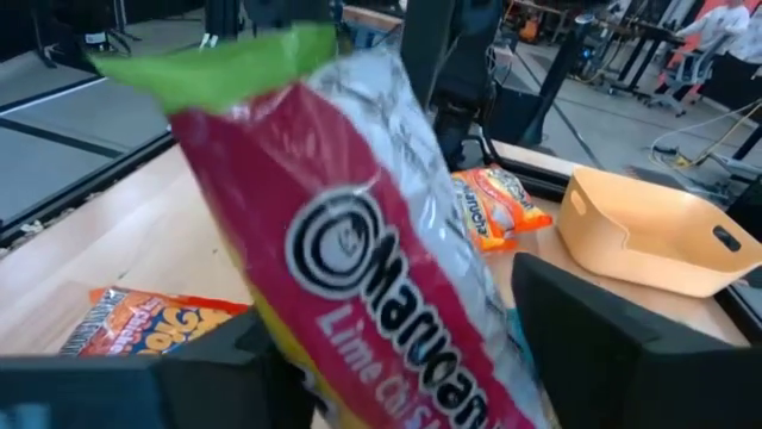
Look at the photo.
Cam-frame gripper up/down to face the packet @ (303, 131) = Up
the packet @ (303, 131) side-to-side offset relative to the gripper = Left by 0.9in
